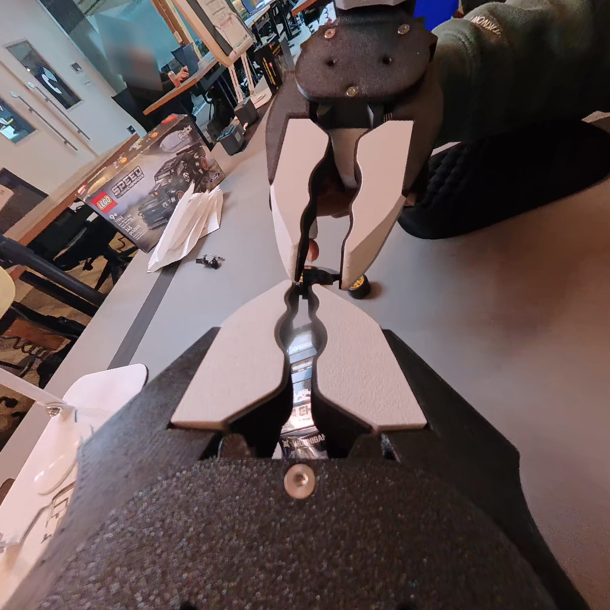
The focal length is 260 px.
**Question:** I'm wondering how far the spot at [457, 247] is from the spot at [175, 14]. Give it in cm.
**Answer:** 591.1

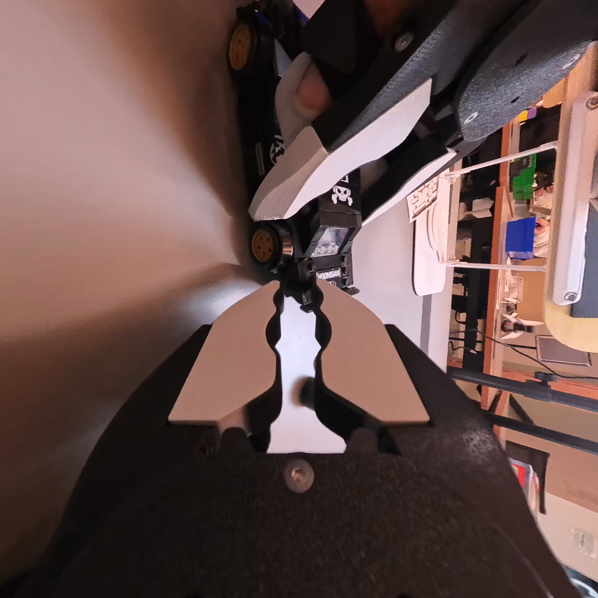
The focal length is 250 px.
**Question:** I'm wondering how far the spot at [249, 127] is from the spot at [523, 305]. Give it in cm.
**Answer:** 186.5

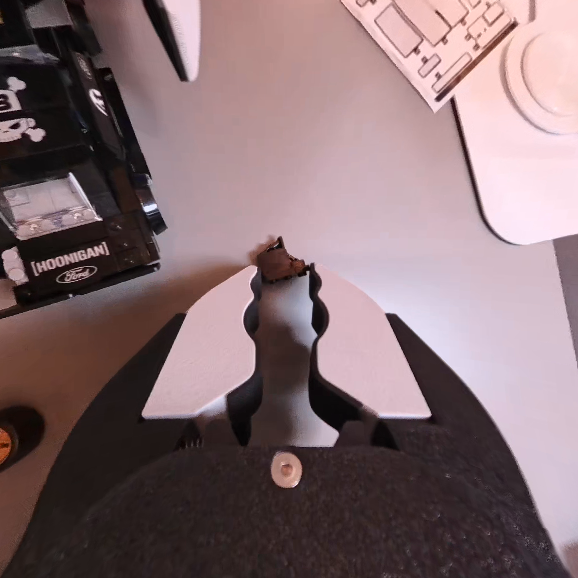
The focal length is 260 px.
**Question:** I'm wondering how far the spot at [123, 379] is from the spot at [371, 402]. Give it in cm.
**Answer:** 6.5

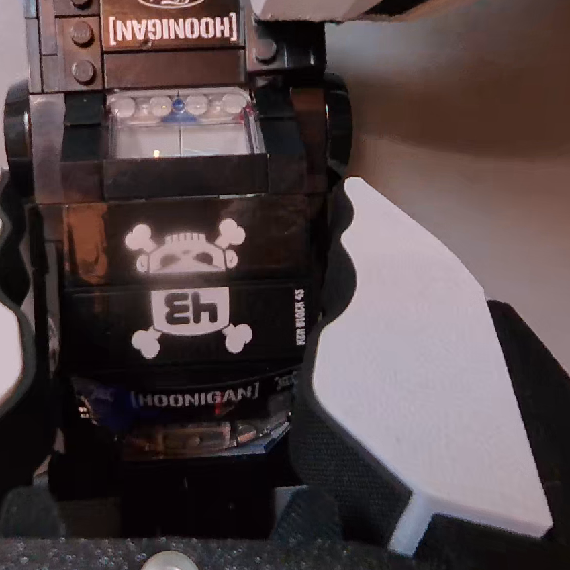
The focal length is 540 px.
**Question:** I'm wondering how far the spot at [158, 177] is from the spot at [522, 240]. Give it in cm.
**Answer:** 11.3

